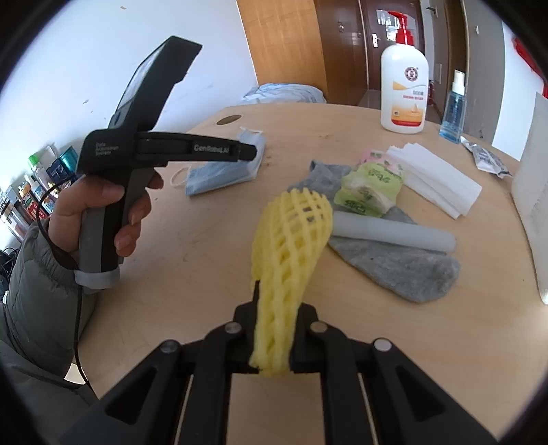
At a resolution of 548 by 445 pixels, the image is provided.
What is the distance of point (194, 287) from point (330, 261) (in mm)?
108

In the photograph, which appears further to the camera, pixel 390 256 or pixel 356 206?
pixel 356 206

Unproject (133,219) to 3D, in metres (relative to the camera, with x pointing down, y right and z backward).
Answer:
(-0.011, -0.111, -0.138)

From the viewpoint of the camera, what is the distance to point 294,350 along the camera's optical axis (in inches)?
2.67

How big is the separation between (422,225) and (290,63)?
1597 millimetres

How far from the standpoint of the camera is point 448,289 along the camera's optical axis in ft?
0.350

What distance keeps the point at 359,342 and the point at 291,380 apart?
0.196 feet

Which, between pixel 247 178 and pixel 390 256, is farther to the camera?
pixel 247 178

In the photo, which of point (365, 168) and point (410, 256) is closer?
point (410, 256)

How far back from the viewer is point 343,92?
1.575 metres

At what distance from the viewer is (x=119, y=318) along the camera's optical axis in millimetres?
147

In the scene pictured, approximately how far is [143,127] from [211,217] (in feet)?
0.382

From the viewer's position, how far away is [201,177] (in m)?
0.234

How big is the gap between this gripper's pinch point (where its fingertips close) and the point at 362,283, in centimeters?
6.1

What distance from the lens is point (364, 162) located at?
7.40 inches

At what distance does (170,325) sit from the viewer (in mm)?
139

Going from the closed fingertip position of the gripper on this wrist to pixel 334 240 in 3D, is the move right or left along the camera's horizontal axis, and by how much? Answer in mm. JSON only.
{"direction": "right", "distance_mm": 44}

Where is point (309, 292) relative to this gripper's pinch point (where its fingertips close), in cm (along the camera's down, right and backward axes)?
(0.5, 2.3, -0.9)

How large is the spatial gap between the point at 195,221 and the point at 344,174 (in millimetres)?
157

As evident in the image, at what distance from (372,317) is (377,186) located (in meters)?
0.098

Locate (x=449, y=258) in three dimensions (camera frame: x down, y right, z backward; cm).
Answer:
(1.7, 11.3, -10.0)

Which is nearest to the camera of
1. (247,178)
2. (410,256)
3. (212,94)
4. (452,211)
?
(410,256)

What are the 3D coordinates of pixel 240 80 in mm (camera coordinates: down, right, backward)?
(-1134, -250, -1245)

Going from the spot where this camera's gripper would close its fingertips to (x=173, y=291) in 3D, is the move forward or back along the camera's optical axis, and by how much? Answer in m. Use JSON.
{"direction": "forward", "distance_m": 0.029}

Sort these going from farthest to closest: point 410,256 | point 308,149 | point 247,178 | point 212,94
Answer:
point 212,94
point 308,149
point 247,178
point 410,256

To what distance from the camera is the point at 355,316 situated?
0.396 ft

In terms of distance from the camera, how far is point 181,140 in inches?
4.70
